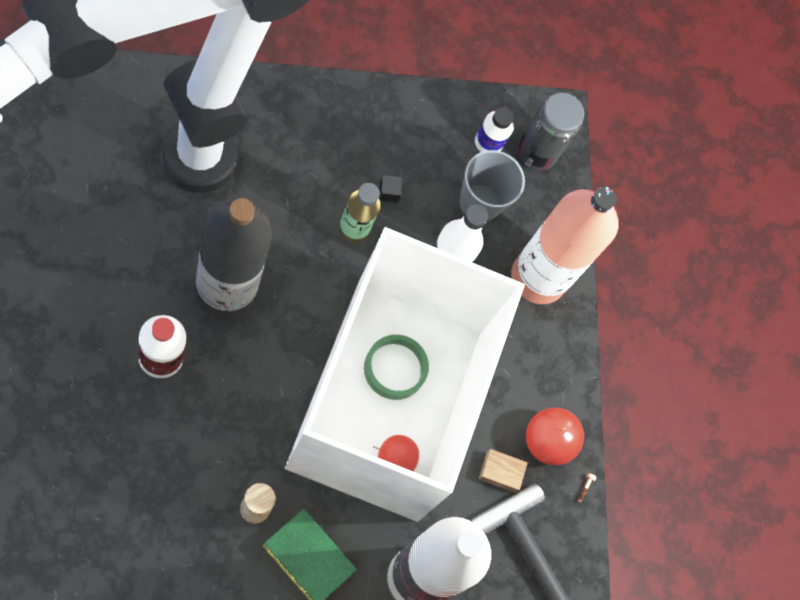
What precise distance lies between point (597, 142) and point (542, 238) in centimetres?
118.8

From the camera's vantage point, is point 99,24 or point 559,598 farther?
point 559,598

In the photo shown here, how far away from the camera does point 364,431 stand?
1985mm

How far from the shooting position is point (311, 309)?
203.1 cm

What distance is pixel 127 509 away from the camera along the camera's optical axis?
1894mm

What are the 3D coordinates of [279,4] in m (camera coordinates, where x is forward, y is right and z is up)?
(1.622, -0.139, 0.341)

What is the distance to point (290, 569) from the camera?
74.10 inches

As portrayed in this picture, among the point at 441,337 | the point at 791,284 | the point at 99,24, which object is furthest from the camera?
the point at 791,284

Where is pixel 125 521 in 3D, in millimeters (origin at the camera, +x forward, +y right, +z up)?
(1888, -369, -298)

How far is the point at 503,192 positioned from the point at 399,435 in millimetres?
420

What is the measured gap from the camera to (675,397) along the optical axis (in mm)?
2926

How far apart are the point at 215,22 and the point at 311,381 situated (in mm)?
543

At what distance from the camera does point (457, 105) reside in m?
2.179

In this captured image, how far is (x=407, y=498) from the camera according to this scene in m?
1.861

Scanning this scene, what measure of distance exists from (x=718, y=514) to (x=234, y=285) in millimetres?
1401

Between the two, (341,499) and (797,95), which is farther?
(797,95)

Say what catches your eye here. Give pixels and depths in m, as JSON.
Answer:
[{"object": "cylinder", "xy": [257, 503], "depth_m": 1.849}, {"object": "block", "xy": [390, 188], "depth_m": 2.082}]

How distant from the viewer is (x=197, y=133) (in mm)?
1859
